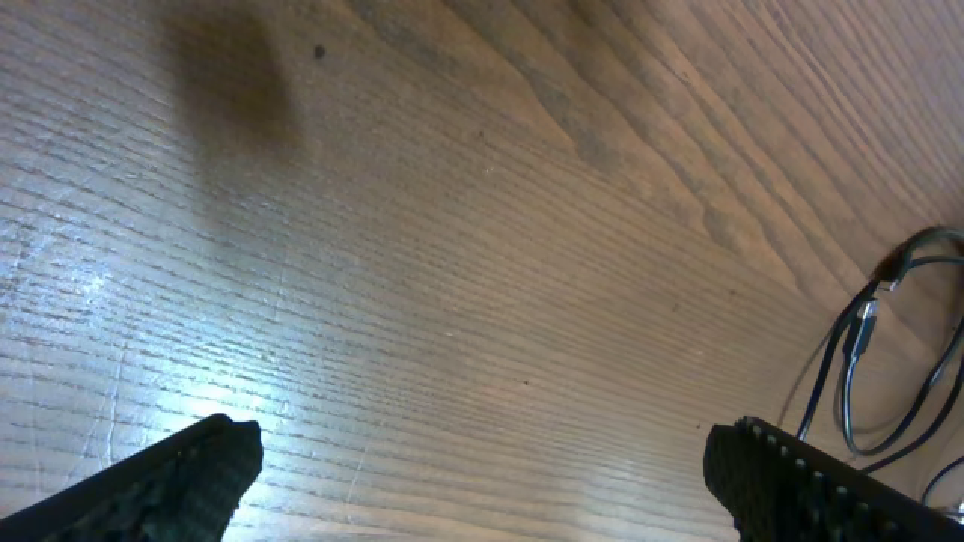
(1) alignment move for the pale brown board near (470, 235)?
Solution: left by 0.5 centimetres, up by 0.5 centimetres
(2) Given the gripper's current pointing direction, how far ahead of the fingertips is the pale brown board?
A) 6.4 centimetres
B) 14.9 centimetres
C) 9.8 centimetres
Solution: C
